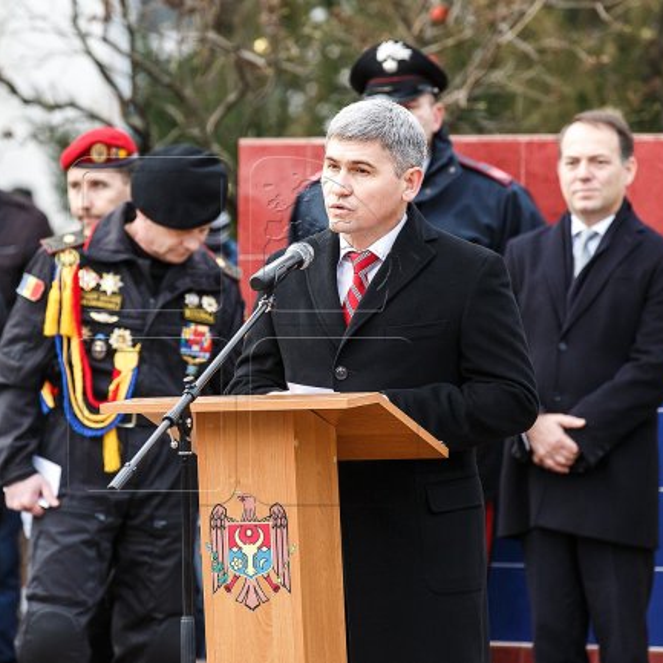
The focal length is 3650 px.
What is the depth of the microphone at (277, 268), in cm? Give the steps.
Edges: (252, 290), (310, 245)
Real size across the view ≈ 16.6 cm
Apparent size = √((310 − 252)² + (290 − 245)²) = 73 px
Distance = focal length × real size ÷ apparent size = 3650 × 16.6 ÷ 73 = 830.0 cm
